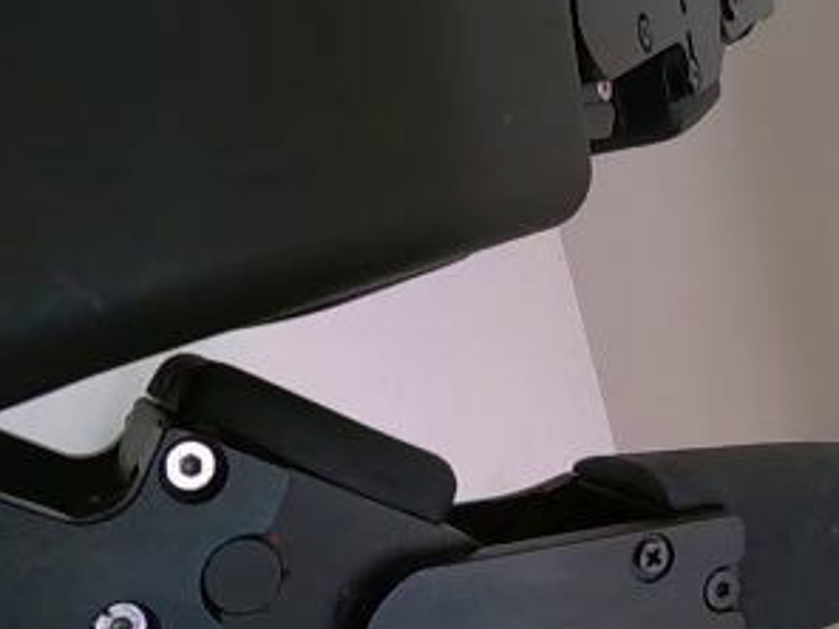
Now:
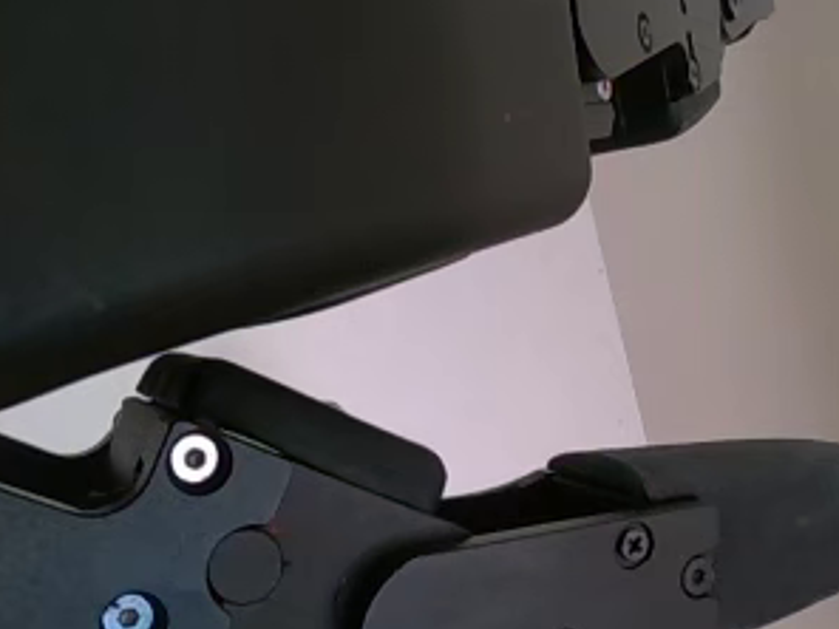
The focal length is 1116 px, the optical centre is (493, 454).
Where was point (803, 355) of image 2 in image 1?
[766, 342]
